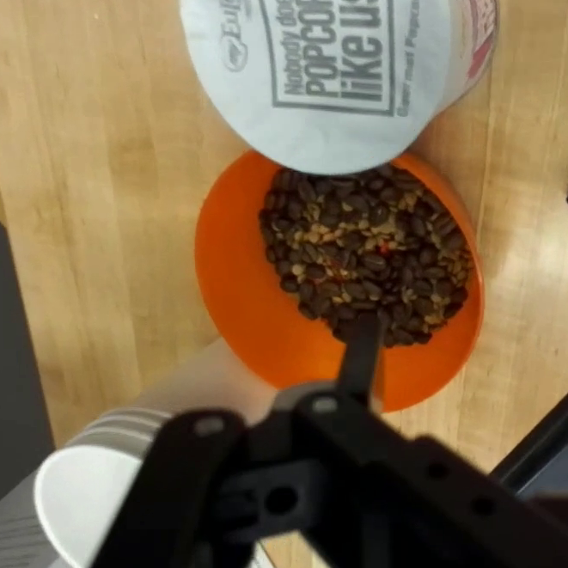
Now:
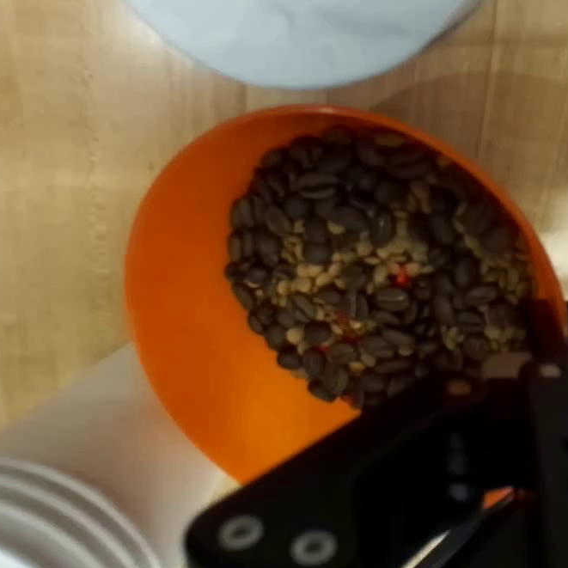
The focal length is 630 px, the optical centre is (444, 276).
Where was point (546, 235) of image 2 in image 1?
[535, 250]
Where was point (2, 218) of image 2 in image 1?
[140, 239]
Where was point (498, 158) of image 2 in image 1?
[498, 193]
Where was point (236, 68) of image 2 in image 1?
[293, 161]
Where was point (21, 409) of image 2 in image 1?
[154, 380]
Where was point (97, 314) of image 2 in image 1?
[207, 310]
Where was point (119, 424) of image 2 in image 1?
[224, 390]
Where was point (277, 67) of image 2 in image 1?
[318, 161]
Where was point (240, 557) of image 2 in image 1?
on the gripper
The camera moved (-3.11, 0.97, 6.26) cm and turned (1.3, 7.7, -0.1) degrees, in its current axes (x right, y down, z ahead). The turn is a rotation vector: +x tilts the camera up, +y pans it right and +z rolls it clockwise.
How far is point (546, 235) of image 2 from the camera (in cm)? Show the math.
Same point in image 1: (535, 250)
Lens distortion: small
Without the rotation = (535, 250) rotated by (-1.3, -7.7, 0.1) degrees = (450, 265)
Disparity in x = 450 − 546 = -96 px
Pixels from centre = 450 − 444 = 6 px
Depth = (focal length × move right − pixels from centre × move ahead) / disparity = (630 × (-3.11) − 6 × 6.26) / (-96) = (-1959.3 − 37.56) / (-96) = -1996.86 / (-96) = 20.8 cm
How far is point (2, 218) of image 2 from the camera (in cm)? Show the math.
Same point in image 1: (140, 239)
Lens distortion: small
Without the rotation = (140, 239) rotated by (-1.3, -7.7, 0.1) degrees = (28, 250)
Disparity in y = 250 − 218 = 32 px
Pixels from centre = 250 − 276 = -26 px
Depth = (focal length × move down − pixels from centre × move ahead) / disparity = (630 × 0.97 − (-26) × 6.26) / 32 = (611.1 − (-162.76)) / 32 = 773.86 / 32 = 24.2 cm
